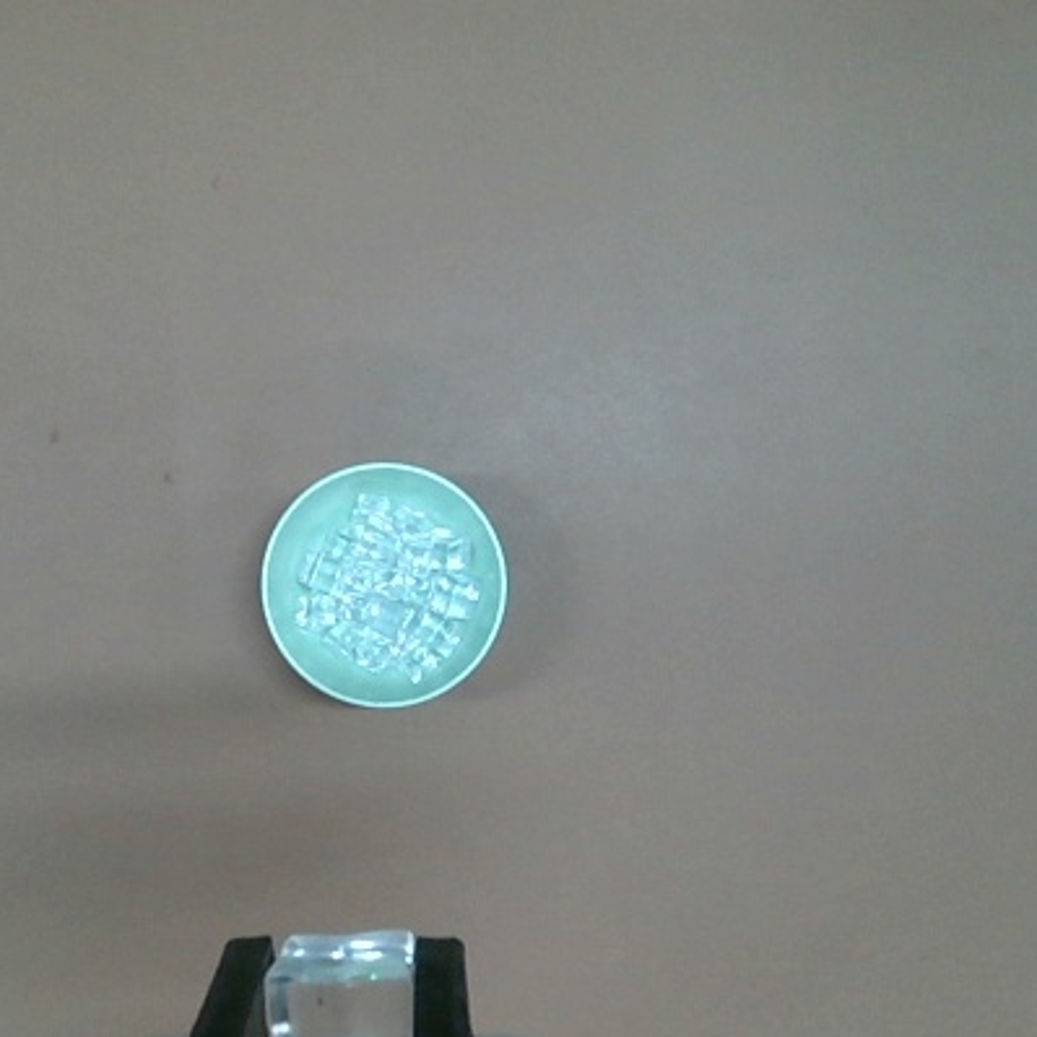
To pick up the bowl, how wide is it across, in centimeters? Roughly 13.7 cm.
i need the depth for the bowl
[centimeters] Roughly 57.9 cm.
